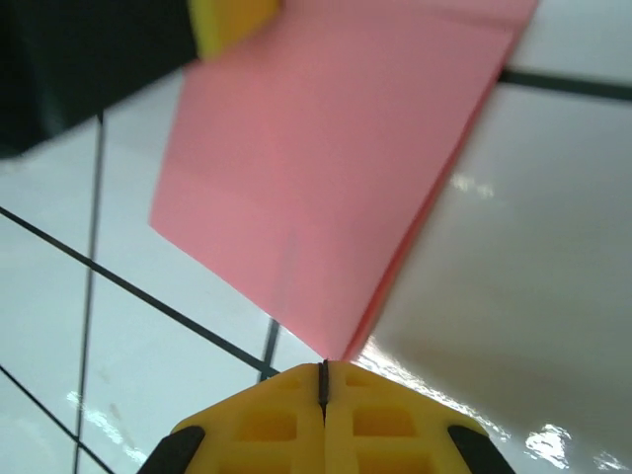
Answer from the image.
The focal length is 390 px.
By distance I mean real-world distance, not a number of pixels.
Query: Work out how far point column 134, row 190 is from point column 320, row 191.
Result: 8.3 cm
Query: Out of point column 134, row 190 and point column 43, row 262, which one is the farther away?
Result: point column 43, row 262
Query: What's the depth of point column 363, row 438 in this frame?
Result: 6.0 cm
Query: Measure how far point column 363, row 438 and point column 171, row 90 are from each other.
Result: 12.7 cm
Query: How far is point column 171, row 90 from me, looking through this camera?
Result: 13.6 cm
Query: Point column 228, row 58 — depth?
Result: 12.2 cm
